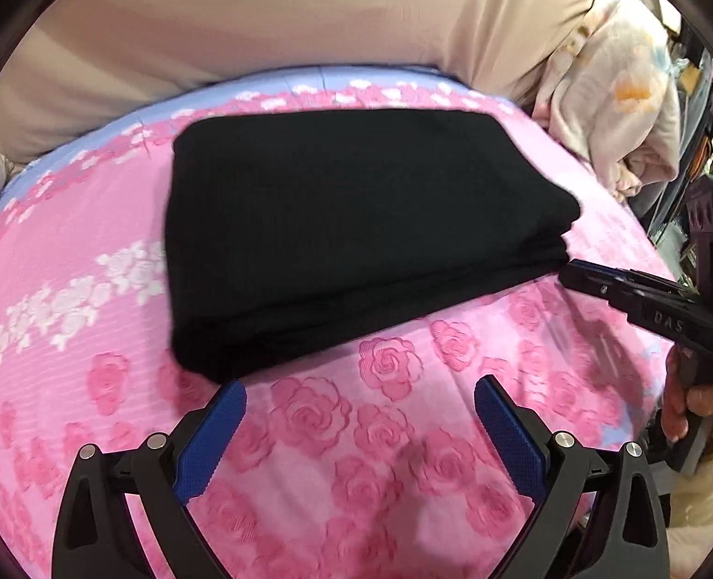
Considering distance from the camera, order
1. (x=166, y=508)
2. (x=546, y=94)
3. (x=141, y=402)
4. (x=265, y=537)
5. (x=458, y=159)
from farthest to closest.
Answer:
(x=546, y=94) > (x=458, y=159) > (x=141, y=402) > (x=265, y=537) > (x=166, y=508)

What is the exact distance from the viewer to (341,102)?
0.303 meters

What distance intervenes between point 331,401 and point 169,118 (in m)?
0.379

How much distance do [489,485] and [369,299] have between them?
0.099m

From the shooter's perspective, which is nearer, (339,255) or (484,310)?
(339,255)

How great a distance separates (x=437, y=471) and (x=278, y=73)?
0.495m

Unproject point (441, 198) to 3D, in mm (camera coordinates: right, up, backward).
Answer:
(45, 49, -144)

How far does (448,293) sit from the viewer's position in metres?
0.138

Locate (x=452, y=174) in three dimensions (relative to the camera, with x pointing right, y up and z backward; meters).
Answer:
(0.058, 0.070, -0.158)

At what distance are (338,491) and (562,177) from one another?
1.402ft

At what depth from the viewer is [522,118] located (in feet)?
1.378

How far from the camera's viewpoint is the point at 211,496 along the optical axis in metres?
0.080

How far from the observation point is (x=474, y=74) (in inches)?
15.76

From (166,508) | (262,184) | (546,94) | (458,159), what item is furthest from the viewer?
(546,94)

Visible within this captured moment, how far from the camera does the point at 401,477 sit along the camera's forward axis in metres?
0.096

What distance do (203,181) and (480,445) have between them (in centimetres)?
18.7

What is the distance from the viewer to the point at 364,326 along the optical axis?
0.123 meters

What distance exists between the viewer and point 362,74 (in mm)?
372

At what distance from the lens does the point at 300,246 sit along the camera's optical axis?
0.373ft

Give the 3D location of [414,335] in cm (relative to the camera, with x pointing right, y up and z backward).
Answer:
(2.8, -2.2, -13.5)

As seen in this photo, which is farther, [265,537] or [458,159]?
[458,159]

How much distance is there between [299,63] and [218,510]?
50.4cm

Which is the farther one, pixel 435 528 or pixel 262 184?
pixel 262 184
